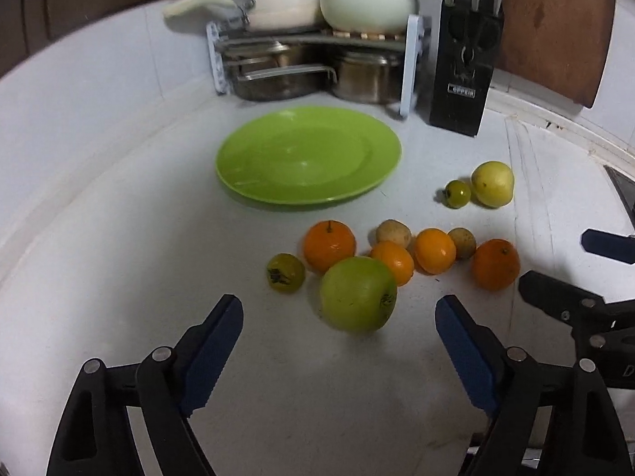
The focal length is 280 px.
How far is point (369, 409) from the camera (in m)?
0.144
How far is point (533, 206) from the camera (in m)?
0.278
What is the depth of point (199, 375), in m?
0.066
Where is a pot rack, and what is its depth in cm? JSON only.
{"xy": [316, 66], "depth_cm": 43.4}
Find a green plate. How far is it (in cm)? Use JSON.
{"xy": [309, 161], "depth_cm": 32.0}
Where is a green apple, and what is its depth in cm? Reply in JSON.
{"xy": [359, 294], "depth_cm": 15.7}
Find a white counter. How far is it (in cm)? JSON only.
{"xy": [117, 233], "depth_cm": 24.4}
